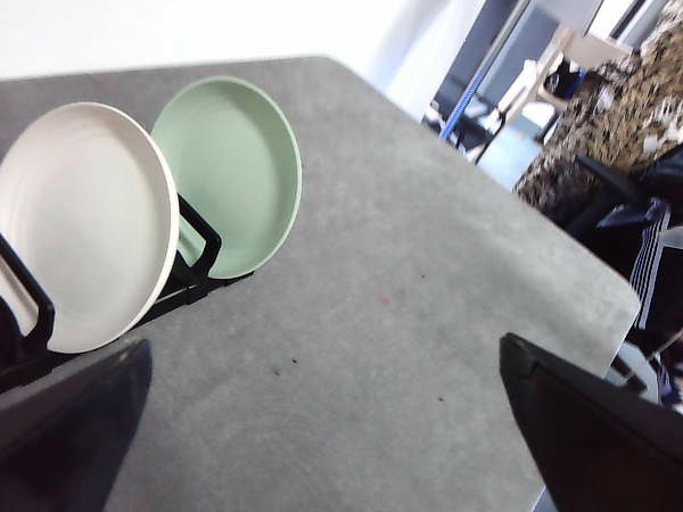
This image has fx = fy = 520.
Q1. Is a rightward sweep from the image centre the one that risks meeting the rack at [1, 358]?
A1. no

Q2. The white plate at [82, 199] should sit in the middle of the final image. Adding canvas is not allowed, only trimming: which side, right or left?
A2. right

